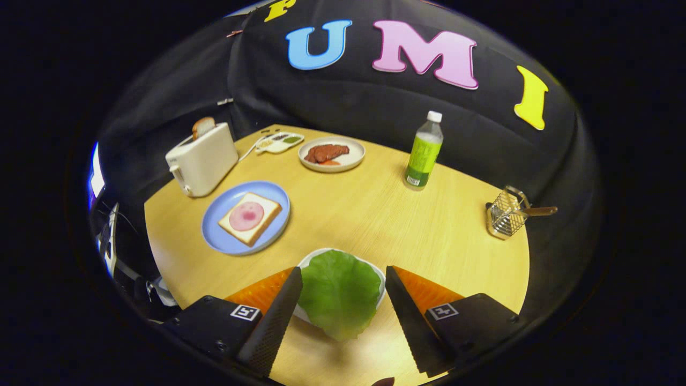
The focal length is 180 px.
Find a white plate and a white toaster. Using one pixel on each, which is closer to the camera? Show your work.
White plate: pixel (349, 160), depth ≈ 50.6 cm
White toaster: pixel (201, 158), depth ≈ 31.8 cm
Depths: 31.8 < 50.6
Closer: white toaster
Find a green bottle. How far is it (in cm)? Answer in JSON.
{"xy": [430, 134], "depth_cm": 31.4}
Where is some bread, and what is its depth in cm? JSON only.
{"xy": [229, 223], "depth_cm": 28.2}
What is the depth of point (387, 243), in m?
0.30
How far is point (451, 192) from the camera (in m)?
0.41
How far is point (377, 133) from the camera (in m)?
0.63
